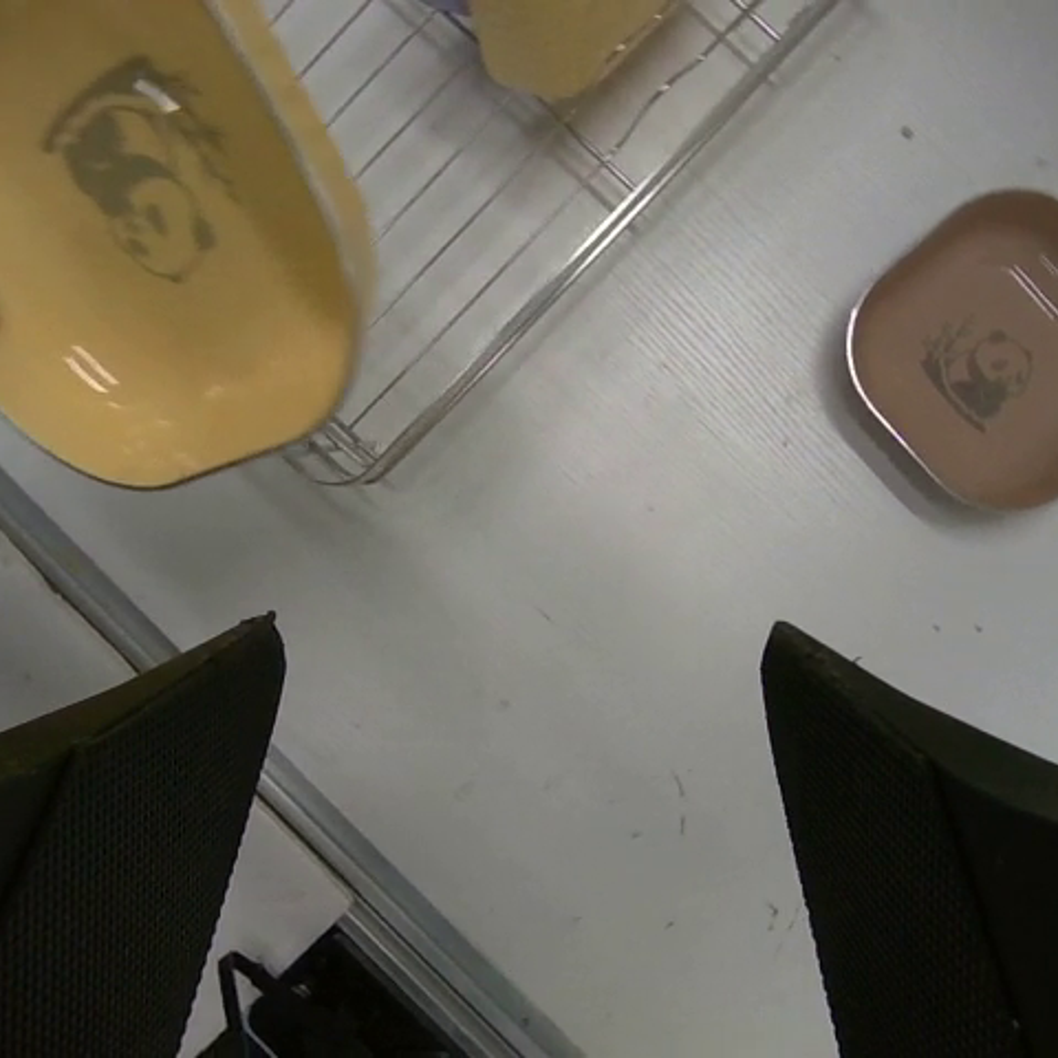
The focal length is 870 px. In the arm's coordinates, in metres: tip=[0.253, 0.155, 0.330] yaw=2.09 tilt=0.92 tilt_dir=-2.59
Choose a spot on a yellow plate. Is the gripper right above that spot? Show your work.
Yellow plate: at (126, 164)
Where the gripper would land: (569, 594)
Gap right in the image ≈ -0.110 m
Gap up in the image ≈ 0.118 m
Image right, in the arm's axes = (cos(yaw), sin(yaw)) = (cos(2.09), sin(2.09)) = (-0.496, 0.868)
Image up, in the arm's axes = (-sin(yaw), cos(yaw)) = (-0.868, -0.496)
Move = gap right * image right + gap up * image up = -0.110 * (-0.496, 0.868) + 0.118 * (-0.868, -0.496) = (-0.048, -0.154) m
New position = tip + move = (0.253, 0.155) + (-0.048, -0.154) = (0.205, 0.001) m
Length of the move = sqrt((-0.048)^2 + (-0.154)^2) = 0.161 m
Lined up (within 0.02 m)? 0.161 >= 0.02, so no
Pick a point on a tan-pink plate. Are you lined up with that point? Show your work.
Tan-pink plate: at (1012, 351)
Where the gripper would land: (569, 594)
Gap right in the image ≈ 0.235 m
Gap up in the image ≈ 0.129 m
Image right, in the arm's axes = (cos(yaw), sin(yaw)) = (cos(2.09), sin(2.09)) = (-0.496, 0.868)
Image up, in the arm's axes = (-sin(yaw), cos(yaw)) = (-0.868, -0.496)
Move = gap right * image right + gap up * image up = 0.235 * (-0.496, 0.868) + 0.129 * (-0.868, -0.496) = (-0.229, 0.140) m
New position = tip + move = (0.253, 0.155) + (-0.229, 0.140) = (0.024, 0.295) m
Length of the move = sqrt((-0.229)^2 + 0.140^2) = 0.268 m
Lined up (within 0.02 m)? 0.268 >= 0.02, so no
